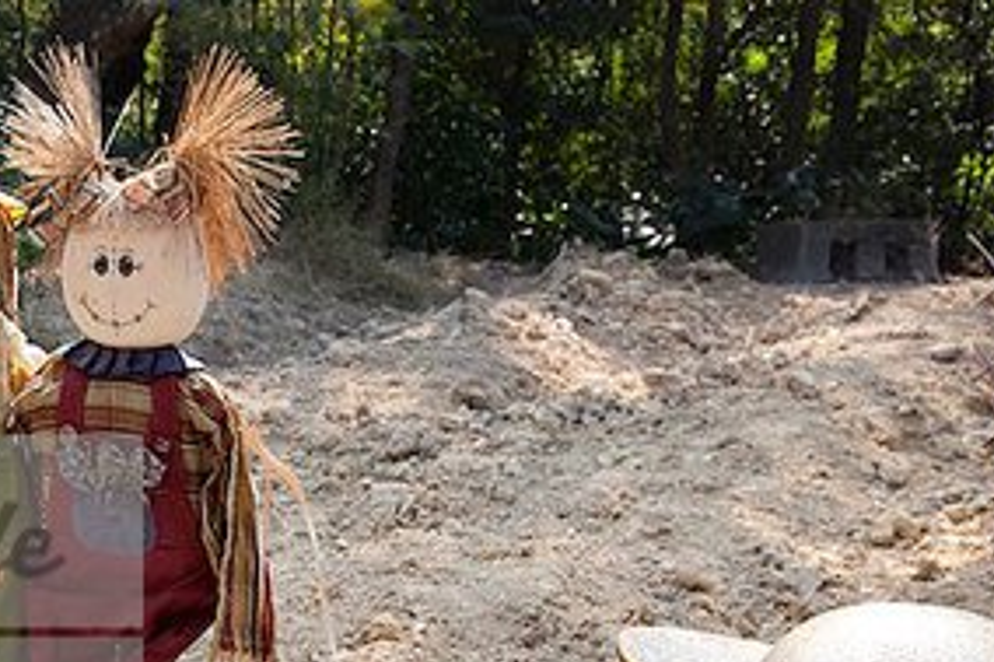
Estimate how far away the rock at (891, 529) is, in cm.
484.8
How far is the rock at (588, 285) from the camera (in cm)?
800.0
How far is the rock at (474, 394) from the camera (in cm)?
624.6
